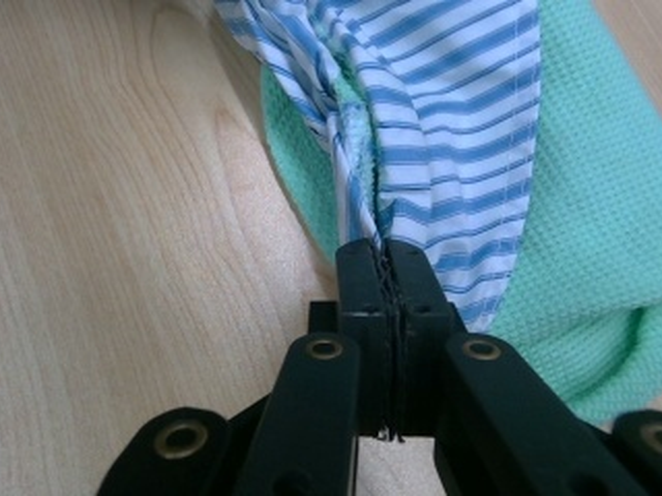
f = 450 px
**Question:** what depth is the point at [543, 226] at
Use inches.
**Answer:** 4.8

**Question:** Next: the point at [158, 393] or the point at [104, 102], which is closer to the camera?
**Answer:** point at [158, 393]

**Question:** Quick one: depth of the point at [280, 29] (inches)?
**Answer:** 4.5

